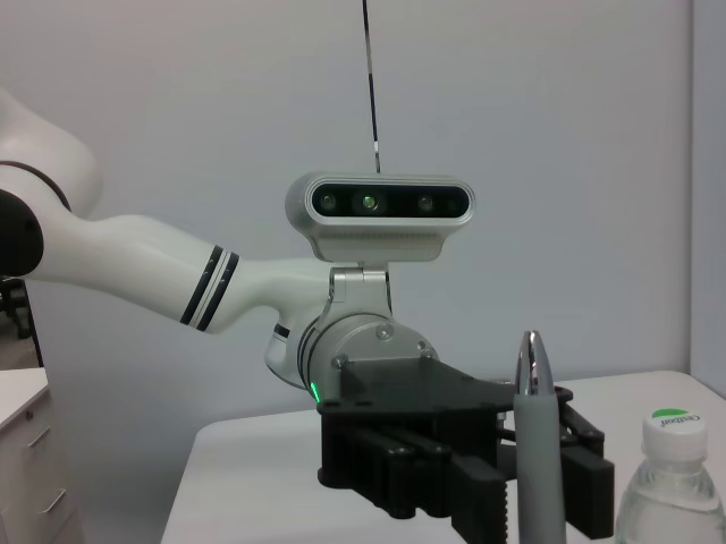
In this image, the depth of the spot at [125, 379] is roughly 78.6 cm.
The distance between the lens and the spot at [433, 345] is 83.3 cm.
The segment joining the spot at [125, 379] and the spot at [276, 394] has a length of 17.2 cm.
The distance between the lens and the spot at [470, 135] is 76.2 cm.
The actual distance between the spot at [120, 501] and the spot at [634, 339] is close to 64.9 cm.
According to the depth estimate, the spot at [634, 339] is 84.6 cm from the camera.
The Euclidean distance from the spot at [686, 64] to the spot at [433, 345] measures 42.3 cm.
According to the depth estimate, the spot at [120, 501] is 82.5 cm from the camera.
